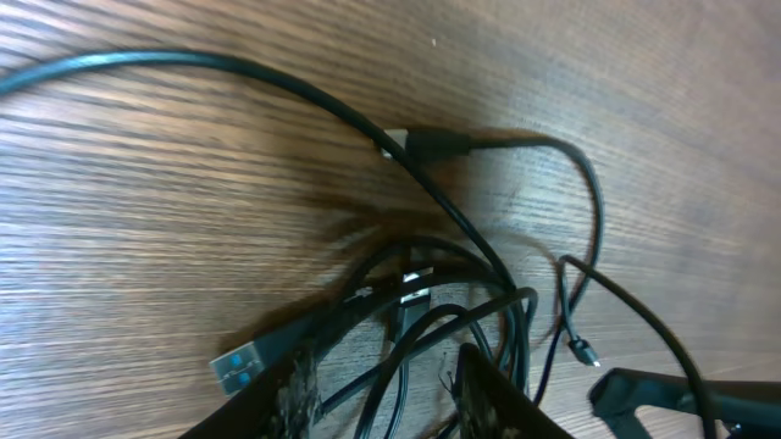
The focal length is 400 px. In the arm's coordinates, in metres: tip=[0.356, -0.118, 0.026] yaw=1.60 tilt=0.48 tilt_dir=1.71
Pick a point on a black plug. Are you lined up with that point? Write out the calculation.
Black plug: at (583, 353)
Spot straight below the gripper: (331, 280)
Gap right in the picture ≈ 0.136 m
Gap up in the picture ≈ -0.080 m
Picture right, in the arm's axes = (cos(yaw), sin(yaw)) = (cos(1.60), sin(1.60)) = (-0.029, 1.000)
Picture up, in the arm's axes = (-sin(yaw), cos(yaw)) = (-1.000, -0.029)
Move = gap right × picture right + gap up × picture up = 0.136 × (-0.029, 1.000) + (-0.080) × (-1.000, -0.029) = (0.076, 0.138) m
Target = tip + move = (0.356, -0.118) + (0.076, 0.138) = (0.432, 0.020) m
Distance to move = √(0.076² + 0.138²) = 0.158 m
Lined up (within 0.02 m)? 0.158 ≥ 0.02, so no
